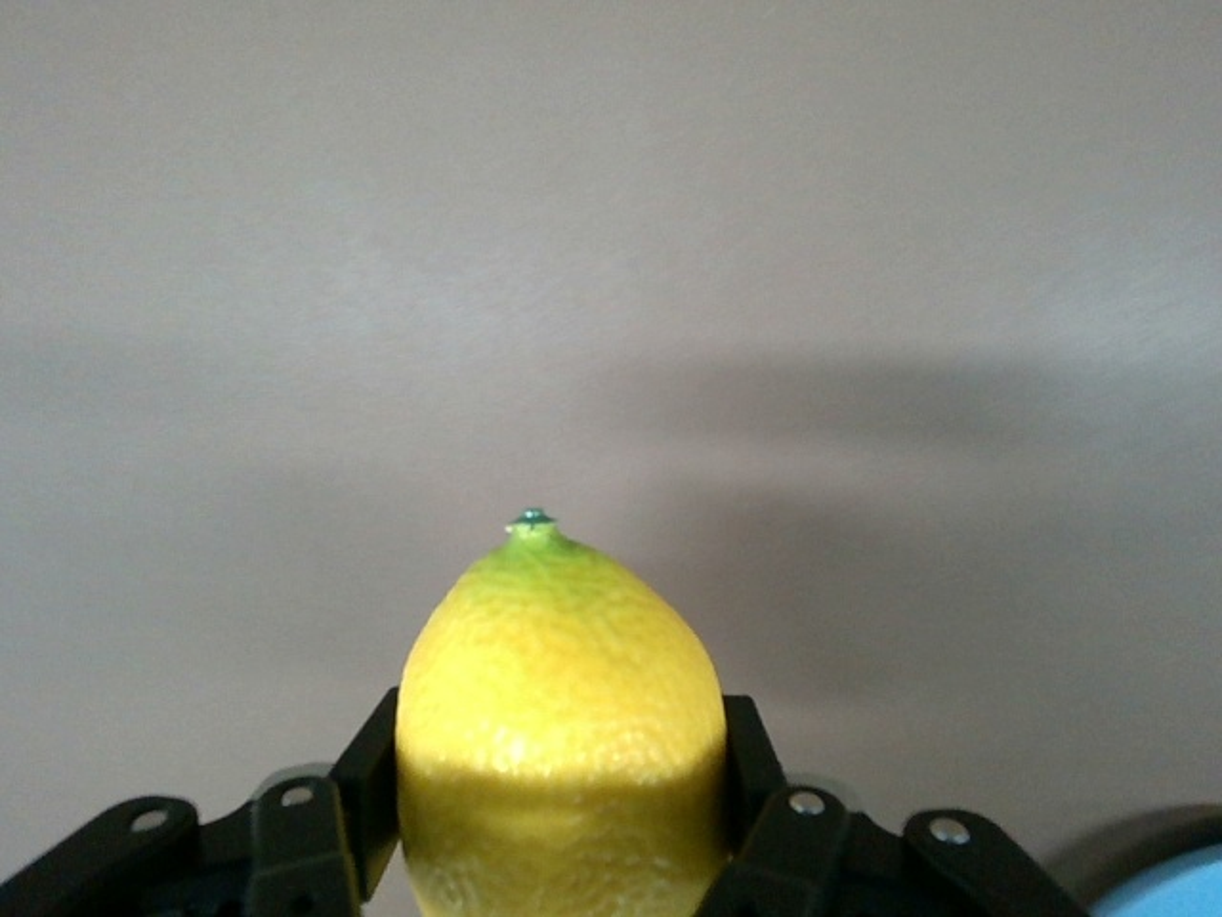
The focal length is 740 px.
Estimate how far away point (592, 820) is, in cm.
10.9
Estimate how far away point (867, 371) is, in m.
0.27
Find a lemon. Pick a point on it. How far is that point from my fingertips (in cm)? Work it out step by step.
Where the fingertips would meet: at (570, 746), depth ≈ 16.4 cm
Lemon: at (562, 725), depth ≈ 11.0 cm
Ahead = object depth - fingertip depth = 11.0 - 16.4 = -5.4 cm
Right of the fingertips ≈ 0.2 cm
Down from the fingertips ≈ -2.4 cm
Straight-line distance = sqrt(ahead^2 + right^2 + down^2) = sqrt((-5.4)^2 + 0.2^2 + (-2.4)^2) = 5.9 cm
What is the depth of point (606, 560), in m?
0.14
